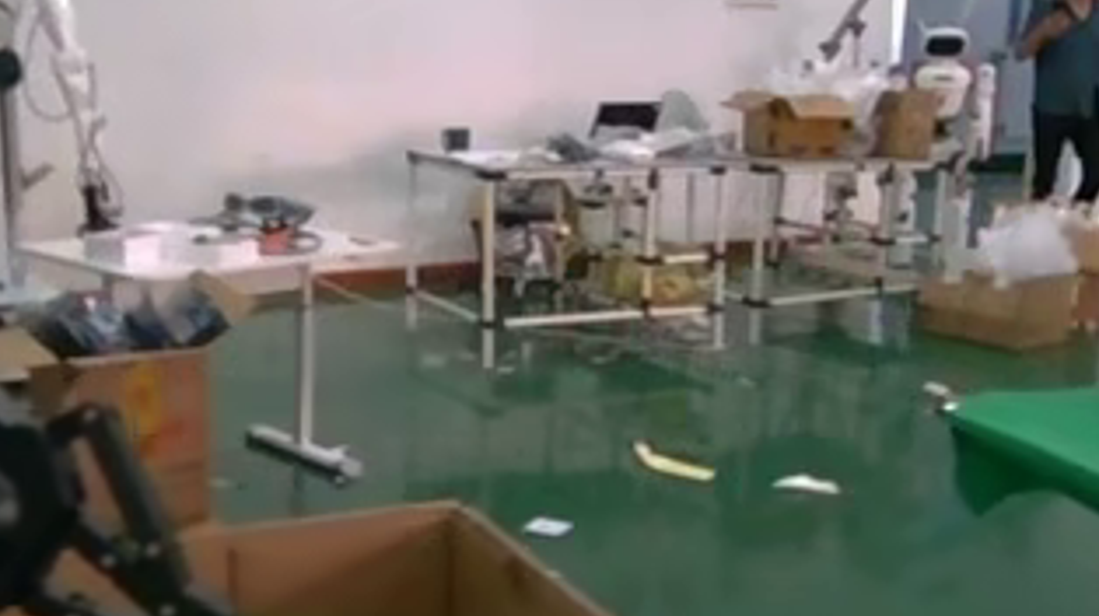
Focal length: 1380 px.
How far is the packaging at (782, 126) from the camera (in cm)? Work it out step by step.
Actual size ≈ 40.1 cm
Endpoints: (743, 126), (852, 126)
Size in pixels = 852 − 743 = 109 px
Depth = focal length × actual size ÷ size in pixels = 1380 × 40.1 ÷ 109 = 507.7 cm
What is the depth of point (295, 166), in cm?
548.8
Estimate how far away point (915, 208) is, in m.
5.957
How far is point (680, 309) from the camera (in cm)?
497.6
